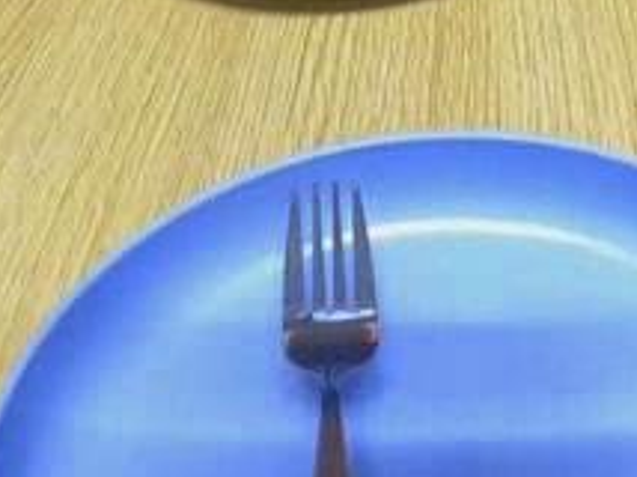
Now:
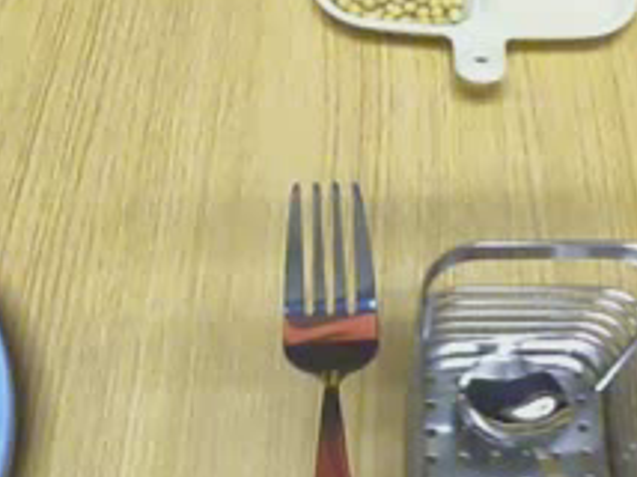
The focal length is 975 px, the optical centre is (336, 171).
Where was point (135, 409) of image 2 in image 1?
out of view
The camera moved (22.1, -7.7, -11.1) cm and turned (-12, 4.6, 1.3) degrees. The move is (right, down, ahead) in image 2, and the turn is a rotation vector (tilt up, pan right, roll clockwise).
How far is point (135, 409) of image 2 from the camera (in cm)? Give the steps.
Match in image 1: out of view, so can't triangulate
Depth by eye ≈ 33.9 cm
